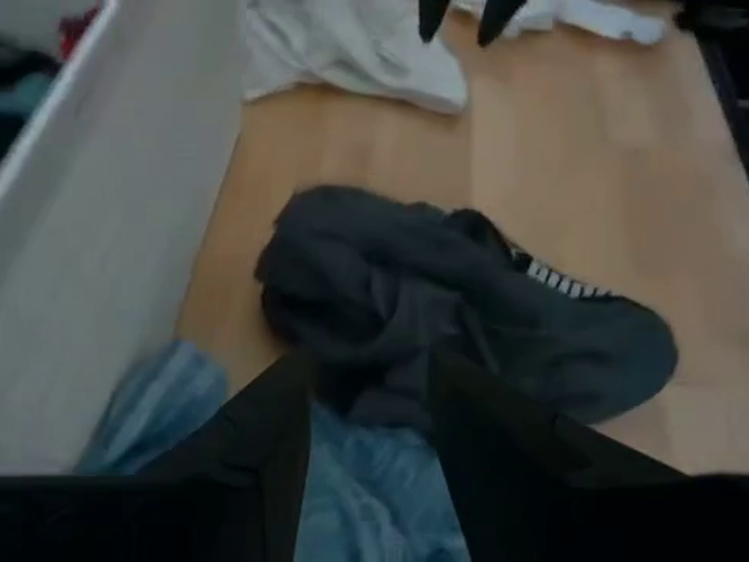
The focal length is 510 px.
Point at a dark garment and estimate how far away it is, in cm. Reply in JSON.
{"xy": [392, 278], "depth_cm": 29.6}
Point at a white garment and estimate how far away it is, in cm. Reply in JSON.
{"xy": [344, 44], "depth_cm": 45.9}
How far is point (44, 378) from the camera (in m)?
0.178
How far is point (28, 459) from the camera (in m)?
0.179
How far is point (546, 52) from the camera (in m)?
0.523
